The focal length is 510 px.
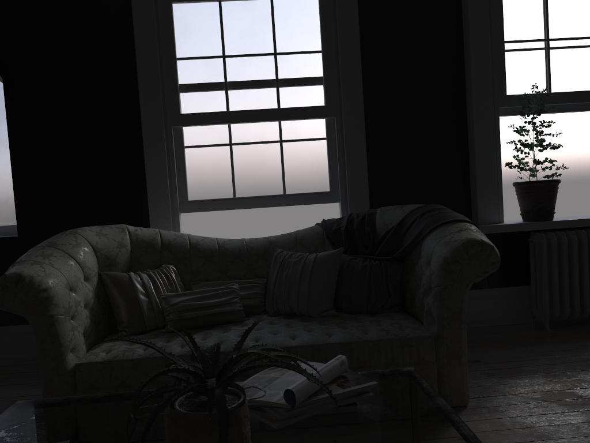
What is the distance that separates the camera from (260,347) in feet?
4.18

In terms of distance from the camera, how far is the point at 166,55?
165 inches

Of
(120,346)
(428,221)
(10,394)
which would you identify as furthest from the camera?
(10,394)

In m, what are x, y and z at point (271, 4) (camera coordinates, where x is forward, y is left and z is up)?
(4.23, 0.20, 1.88)

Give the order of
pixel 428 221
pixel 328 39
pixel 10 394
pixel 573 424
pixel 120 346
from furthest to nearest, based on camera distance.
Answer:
pixel 328 39
pixel 10 394
pixel 428 221
pixel 120 346
pixel 573 424

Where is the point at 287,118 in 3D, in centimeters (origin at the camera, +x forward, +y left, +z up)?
(428, 6, 95)

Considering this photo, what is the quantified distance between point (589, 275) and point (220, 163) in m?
3.26

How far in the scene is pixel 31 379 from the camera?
3.88 metres

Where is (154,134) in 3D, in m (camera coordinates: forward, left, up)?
(4.19, 1.16, 0.80)

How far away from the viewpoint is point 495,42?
4.34 m

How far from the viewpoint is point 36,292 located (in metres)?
2.71

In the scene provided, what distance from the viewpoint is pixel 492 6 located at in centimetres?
432

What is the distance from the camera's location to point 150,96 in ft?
13.7

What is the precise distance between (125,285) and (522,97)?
345 centimetres

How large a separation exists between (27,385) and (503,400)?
3.27 meters

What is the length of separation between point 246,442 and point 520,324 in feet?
13.1

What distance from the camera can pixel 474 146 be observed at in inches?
171

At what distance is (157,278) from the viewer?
344cm

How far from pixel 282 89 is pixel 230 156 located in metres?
0.71

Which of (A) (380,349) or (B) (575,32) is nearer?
(A) (380,349)

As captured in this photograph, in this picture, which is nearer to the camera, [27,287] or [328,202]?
[27,287]

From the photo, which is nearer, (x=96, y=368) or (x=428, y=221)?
(x=96, y=368)

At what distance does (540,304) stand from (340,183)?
1961 mm
